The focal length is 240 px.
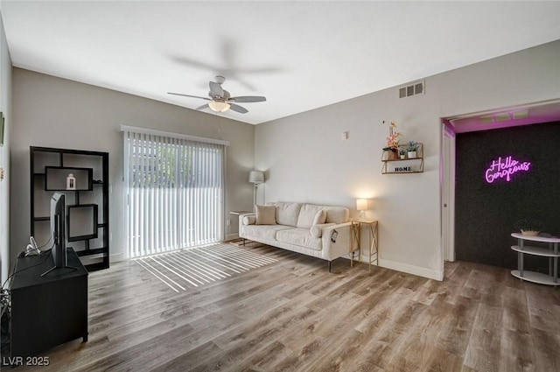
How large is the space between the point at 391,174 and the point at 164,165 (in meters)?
4.12

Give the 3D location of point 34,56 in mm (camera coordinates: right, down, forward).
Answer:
(-3099, -1635, 3021)

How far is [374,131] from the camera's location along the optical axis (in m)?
4.12

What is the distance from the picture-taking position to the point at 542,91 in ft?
8.99

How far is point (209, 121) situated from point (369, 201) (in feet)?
12.5

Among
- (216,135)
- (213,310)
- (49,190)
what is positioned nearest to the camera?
(213,310)

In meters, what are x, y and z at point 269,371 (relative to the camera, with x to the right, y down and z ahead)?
(-0.08, 1.33, 1.72)

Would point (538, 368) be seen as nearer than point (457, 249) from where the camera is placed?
Yes

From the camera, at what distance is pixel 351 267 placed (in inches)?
156

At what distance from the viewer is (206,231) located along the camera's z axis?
534 cm

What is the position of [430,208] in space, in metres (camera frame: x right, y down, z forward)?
(2.20, 0.33, 3.50)

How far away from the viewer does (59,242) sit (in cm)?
209

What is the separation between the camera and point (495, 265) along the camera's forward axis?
13.2ft

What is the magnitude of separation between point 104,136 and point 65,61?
3.89 feet

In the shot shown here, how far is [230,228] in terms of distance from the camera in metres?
5.82

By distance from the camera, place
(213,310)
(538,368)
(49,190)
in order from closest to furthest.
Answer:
(538,368), (213,310), (49,190)

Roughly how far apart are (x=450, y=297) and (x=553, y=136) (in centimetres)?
297

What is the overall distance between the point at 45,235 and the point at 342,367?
423 cm

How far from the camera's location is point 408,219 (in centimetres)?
373

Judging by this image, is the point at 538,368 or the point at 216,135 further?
the point at 216,135

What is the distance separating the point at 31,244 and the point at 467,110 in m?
5.47

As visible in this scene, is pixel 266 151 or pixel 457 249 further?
pixel 266 151

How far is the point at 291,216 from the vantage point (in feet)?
16.5
